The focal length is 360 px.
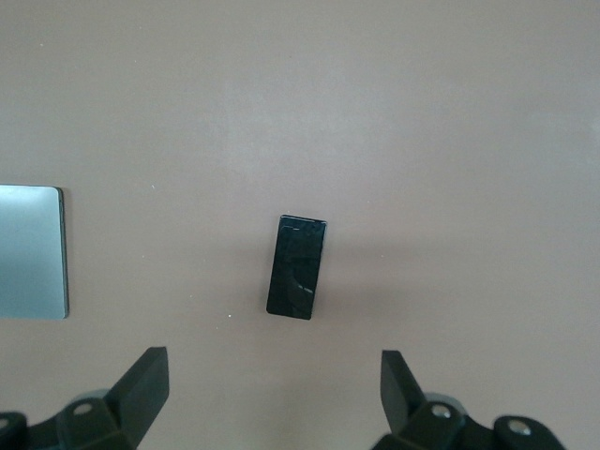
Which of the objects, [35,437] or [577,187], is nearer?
[35,437]

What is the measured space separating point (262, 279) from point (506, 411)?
0.46 meters

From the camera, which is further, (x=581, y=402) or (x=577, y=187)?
(x=581, y=402)

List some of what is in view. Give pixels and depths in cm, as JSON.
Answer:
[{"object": "phone", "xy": [297, 267], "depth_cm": 55.8}]

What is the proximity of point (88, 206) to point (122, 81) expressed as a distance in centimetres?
19.9

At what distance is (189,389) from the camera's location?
0.59 m

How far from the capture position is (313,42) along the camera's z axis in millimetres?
526

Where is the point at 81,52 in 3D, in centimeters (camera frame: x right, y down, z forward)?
(-32.9, -25.8, 53.3)

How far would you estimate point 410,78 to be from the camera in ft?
1.74

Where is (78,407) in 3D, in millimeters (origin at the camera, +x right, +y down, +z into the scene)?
(-68, 55, 108)

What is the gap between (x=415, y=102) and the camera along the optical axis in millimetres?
533

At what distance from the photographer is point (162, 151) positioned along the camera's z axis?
1.801ft

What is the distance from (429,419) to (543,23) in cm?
62.3

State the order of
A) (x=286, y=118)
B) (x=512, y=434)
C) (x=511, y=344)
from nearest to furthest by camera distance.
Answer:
(x=512, y=434) → (x=286, y=118) → (x=511, y=344)

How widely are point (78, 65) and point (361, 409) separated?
695mm

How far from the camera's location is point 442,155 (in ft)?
1.78

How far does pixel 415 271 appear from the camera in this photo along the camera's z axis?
0.56 metres

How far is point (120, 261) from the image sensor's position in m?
0.57
